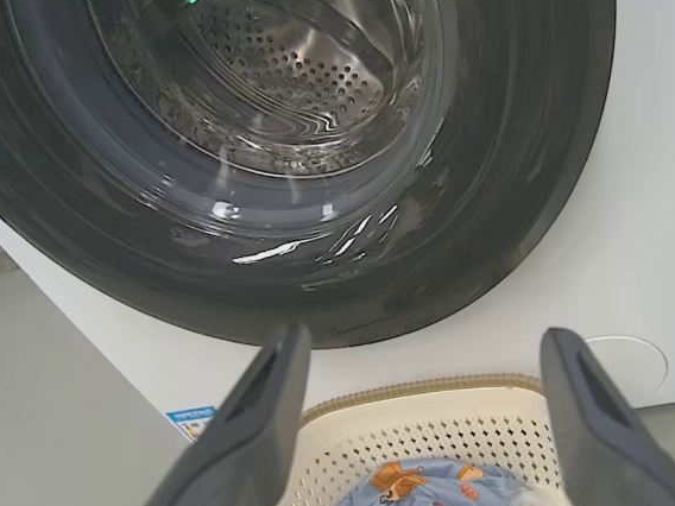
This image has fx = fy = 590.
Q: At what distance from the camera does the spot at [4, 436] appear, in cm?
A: 100.3 cm
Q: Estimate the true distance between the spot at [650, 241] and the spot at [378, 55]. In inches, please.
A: 9.5 in
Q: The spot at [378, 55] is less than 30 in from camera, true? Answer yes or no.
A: Yes
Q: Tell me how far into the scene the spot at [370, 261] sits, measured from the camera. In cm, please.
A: 42.9 cm
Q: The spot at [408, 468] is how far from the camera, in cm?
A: 55.5 cm
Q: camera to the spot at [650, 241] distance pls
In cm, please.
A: 41.1 cm
